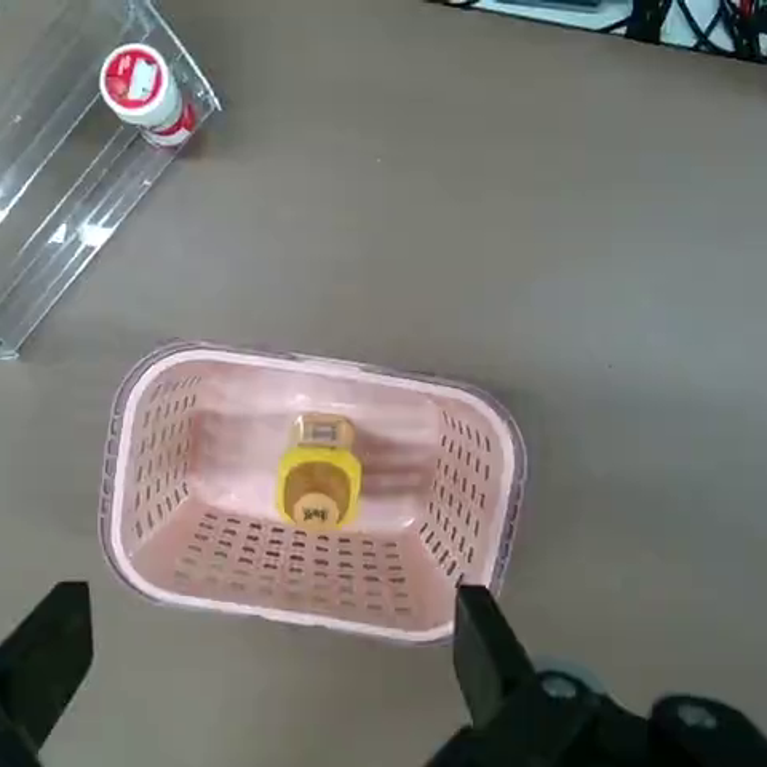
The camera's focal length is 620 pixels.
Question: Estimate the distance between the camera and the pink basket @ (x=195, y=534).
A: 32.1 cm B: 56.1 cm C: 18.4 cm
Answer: B

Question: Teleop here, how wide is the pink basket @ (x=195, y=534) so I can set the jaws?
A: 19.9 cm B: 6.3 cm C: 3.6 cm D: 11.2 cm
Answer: A

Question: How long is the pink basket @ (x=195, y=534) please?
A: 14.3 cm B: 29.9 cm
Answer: B

